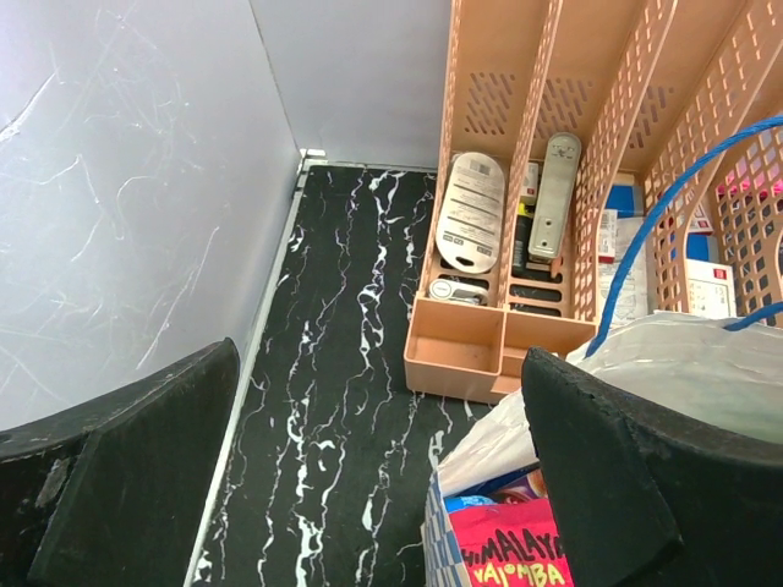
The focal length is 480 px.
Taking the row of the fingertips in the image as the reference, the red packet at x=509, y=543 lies below it.
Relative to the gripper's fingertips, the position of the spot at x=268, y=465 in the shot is lower.
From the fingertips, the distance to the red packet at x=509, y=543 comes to 20.5 cm.
